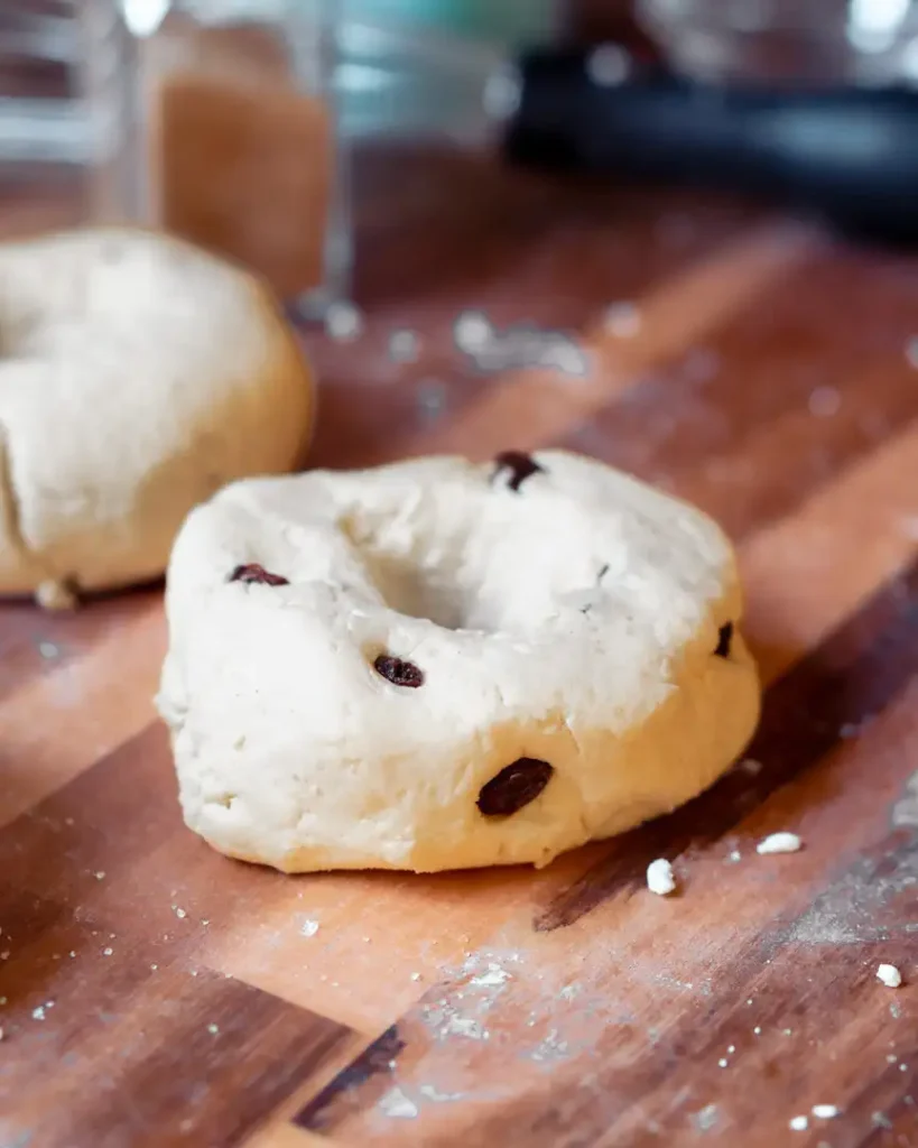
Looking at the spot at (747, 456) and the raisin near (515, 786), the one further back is the spot at (747, 456).
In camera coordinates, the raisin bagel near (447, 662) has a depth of 32.6 centimetres.
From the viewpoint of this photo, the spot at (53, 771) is 35.2 centimetres away.
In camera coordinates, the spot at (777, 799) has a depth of 35.0 centimetres.
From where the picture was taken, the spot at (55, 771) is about 35.2 centimetres away.
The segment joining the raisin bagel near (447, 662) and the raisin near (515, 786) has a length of 2.1 centimetres.
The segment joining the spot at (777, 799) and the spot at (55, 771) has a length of 11.4 centimetres.
